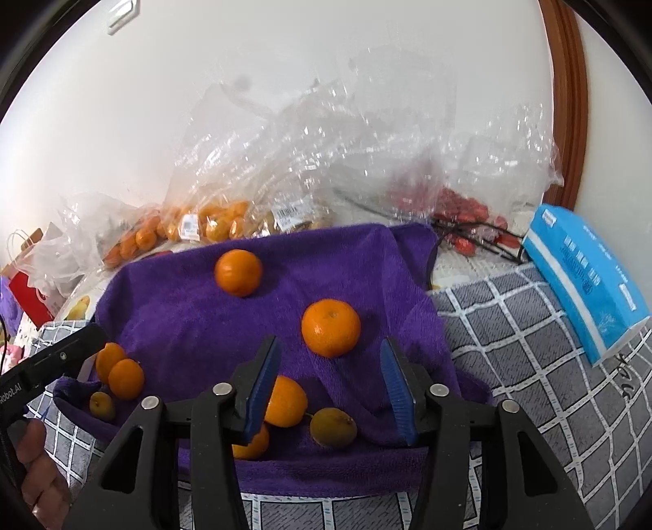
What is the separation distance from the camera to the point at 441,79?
0.139 metres

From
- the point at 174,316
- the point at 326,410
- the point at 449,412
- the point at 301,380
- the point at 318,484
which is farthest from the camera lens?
the point at 174,316

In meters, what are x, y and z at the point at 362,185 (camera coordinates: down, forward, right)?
(-0.096, 0.246, 0.033)

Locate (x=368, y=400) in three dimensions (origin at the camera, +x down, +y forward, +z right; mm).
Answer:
(76, 142, 23)

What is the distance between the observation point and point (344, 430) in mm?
114

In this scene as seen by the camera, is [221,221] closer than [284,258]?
No

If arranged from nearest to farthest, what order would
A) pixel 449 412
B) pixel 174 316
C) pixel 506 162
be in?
pixel 449 412 → pixel 174 316 → pixel 506 162

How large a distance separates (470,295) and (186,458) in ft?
0.802

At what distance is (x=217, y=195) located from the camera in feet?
1.030

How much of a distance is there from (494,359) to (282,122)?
0.348 meters

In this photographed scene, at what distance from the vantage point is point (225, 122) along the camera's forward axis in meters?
0.261

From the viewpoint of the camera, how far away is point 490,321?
17.3 cm

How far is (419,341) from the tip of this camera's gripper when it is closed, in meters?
0.050

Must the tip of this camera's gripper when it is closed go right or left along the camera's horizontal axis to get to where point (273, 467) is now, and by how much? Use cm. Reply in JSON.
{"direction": "left", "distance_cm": 2.8}

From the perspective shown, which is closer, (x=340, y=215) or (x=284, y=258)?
(x=284, y=258)

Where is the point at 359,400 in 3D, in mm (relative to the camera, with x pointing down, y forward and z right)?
(77, 143, 18)

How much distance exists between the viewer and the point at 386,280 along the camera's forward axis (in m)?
0.195

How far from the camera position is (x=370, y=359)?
0.166 metres

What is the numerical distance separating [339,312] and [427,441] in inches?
4.30

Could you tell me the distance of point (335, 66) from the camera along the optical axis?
263 mm

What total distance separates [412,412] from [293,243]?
0.203 metres

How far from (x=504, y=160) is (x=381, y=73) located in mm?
223

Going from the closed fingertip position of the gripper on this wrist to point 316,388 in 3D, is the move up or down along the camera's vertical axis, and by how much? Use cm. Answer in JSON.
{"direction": "down", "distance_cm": 3.6}

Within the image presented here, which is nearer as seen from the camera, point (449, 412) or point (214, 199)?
point (449, 412)

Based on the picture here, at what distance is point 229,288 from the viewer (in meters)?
0.218

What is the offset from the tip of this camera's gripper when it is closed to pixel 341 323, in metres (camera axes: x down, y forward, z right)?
(-0.007, 0.031, 0.005)

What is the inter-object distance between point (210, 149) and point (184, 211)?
10.4 cm
